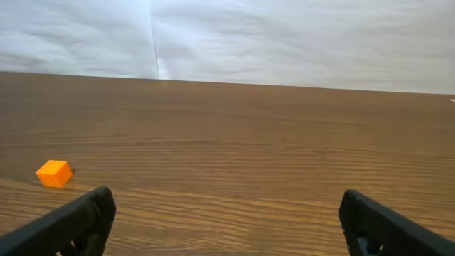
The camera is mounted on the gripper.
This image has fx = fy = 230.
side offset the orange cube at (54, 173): Left: 23.6 centimeters
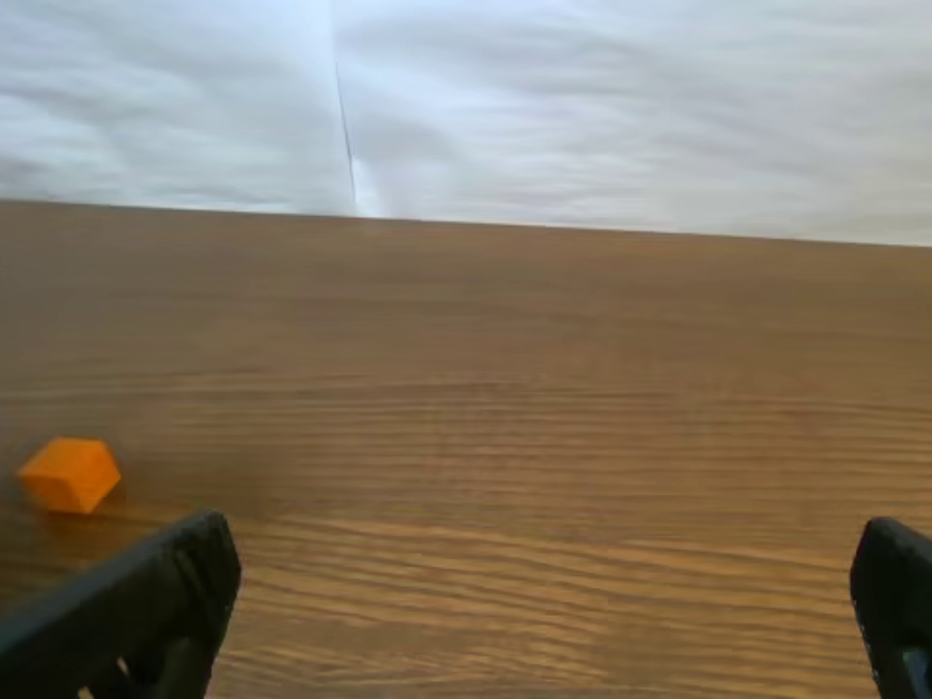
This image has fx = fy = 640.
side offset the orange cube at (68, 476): Left: 23.7 centimeters
